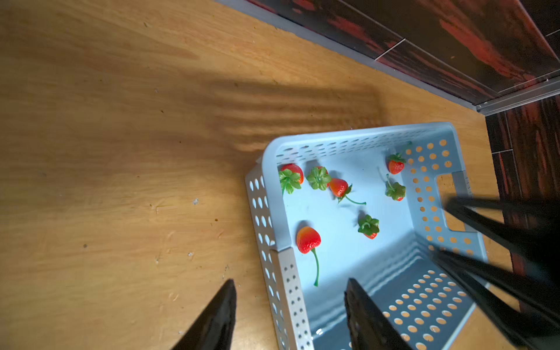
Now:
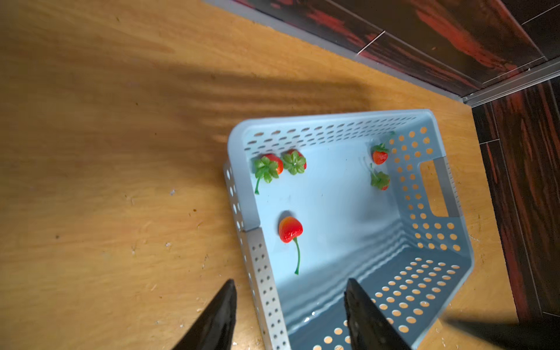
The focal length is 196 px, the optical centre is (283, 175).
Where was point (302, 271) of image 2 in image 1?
[320, 283]
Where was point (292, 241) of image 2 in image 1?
[310, 252]
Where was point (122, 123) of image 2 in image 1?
[148, 131]
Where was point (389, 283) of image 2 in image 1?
[403, 296]
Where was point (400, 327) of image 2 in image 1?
[417, 345]
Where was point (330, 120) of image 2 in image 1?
[357, 135]
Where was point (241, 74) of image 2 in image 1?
[263, 81]
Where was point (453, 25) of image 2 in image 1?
[475, 35]
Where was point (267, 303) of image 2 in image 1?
[296, 324]
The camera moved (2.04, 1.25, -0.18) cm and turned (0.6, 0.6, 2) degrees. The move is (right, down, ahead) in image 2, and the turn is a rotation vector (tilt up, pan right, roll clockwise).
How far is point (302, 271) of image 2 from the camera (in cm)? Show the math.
Match in image 1: (320, 283)
Lens distortion: small, but non-square pixels can throw off triangulation
Depth by eye: about 23.0 cm
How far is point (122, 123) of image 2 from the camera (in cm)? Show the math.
Match in image 1: (148, 131)
Lens distortion: small
Without the rotation = (148, 131) rotated by (-0.6, -0.6, -2) degrees = (144, 138)
Parallax in x = 144 - 122 = 22 px
Pixels from centre = 144 - 283 = -139 px
Depth = (focal length * move right - pixels from centre * move ahead) / parallax = (196 * 2.04 - (-139) * (-0.18)) / 22 = (399.84 - 25.02) / 22 = 374.82 / 22 = 17.0 cm
